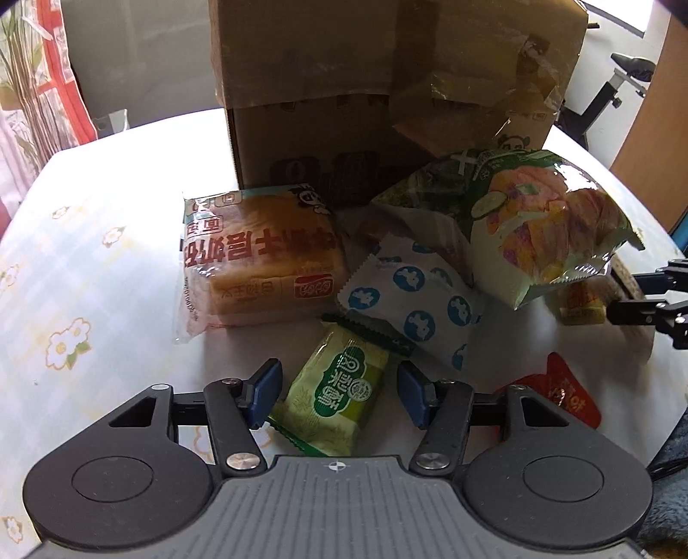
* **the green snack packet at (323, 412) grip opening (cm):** 3.8
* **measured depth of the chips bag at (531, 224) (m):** 0.130
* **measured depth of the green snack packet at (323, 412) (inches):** 5.5
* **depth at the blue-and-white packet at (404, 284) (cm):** 16.2
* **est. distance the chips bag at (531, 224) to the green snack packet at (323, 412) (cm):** 13.2
